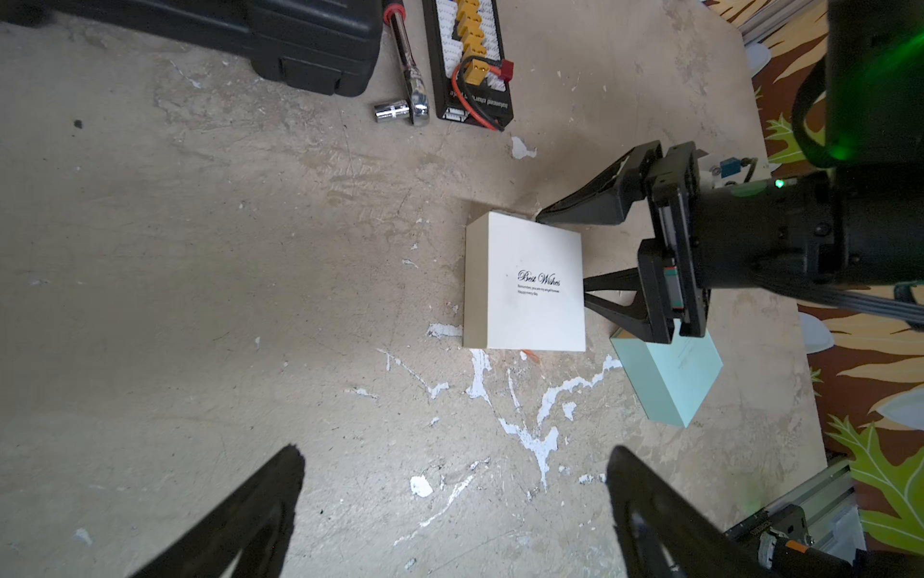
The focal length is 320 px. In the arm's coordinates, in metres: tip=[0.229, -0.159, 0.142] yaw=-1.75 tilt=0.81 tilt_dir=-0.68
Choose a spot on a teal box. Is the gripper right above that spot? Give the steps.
Teal box: pixel (672, 372)
Spot straight below the gripper: (367, 409)
Gap right in the picture ≈ 0.267 m
Gap up in the picture ≈ 0.019 m
Picture right, in the arm's axes = (cos(yaw), sin(yaw)) = (cos(-1.75), sin(-1.75)) = (-0.178, -0.984)
Picture up, in the arm's axes = (-sin(yaw), cos(yaw)) = (0.984, -0.178)
Move = gap right · picture right + gap up · picture up = 0.267 · (-0.178, -0.984) + 0.019 · (0.984, -0.178) = (-0.029, -0.266) m
New position = tip + move = (0.229, -0.159) + (-0.029, -0.266) = (0.200, -0.425) m
Distance to move = √((-0.029)² + (-0.266)²) = 0.268 m
Lined up (within 0.02 m)? 0.268 ≥ 0.02, so no
